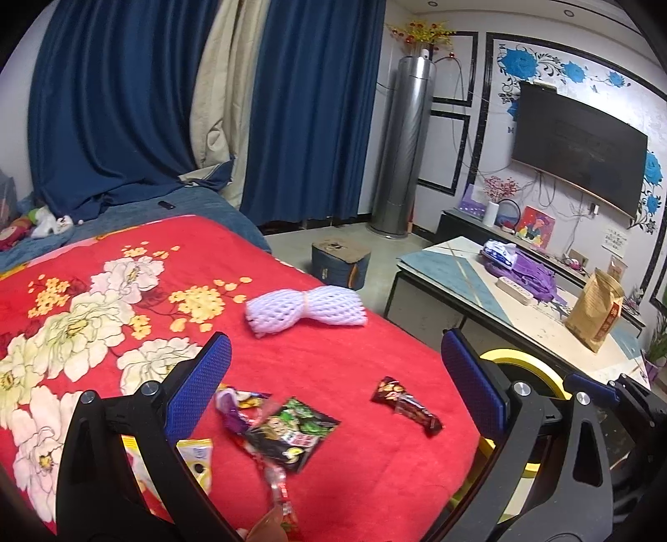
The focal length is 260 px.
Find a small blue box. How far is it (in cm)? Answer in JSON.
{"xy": [340, 261], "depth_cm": 132.8}
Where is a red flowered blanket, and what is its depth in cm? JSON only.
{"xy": [354, 366], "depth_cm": 26.8}
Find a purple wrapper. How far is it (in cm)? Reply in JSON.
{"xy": [233, 407], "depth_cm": 16.4}
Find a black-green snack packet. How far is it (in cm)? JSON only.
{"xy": [291, 433], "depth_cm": 16.4}
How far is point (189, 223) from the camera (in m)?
0.538
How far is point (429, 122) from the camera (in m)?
2.126
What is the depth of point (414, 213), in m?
2.567
